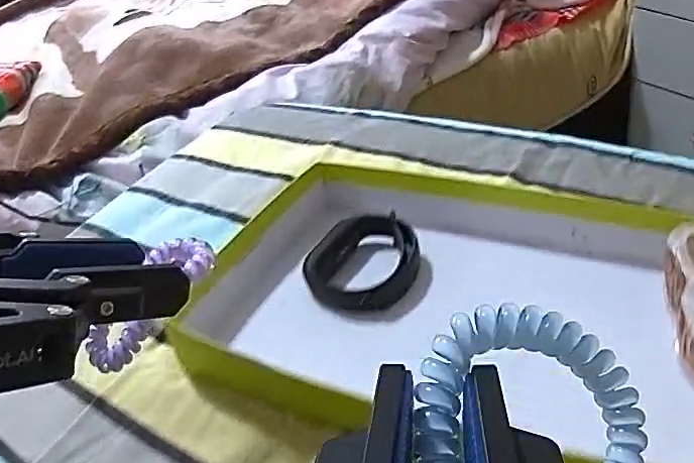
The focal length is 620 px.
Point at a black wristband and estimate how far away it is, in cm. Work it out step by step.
Position in the image: (337, 246)
Opposite edges: (302, 268), (418, 260)
Span in pixels = √((418 − 302)² + (268 − 260)²) = 116 px
True span ≈ 5.9 cm
Distance from the camera = focal length × true span / span in pixels = 620 × 5.9 / 116 = 31.5 cm
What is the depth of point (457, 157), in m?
0.428
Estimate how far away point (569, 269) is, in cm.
32.0
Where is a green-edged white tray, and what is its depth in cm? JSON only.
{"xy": [483, 228], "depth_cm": 34.7}
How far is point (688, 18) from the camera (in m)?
0.951
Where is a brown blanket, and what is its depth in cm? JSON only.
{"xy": [130, 50], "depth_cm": 81.8}
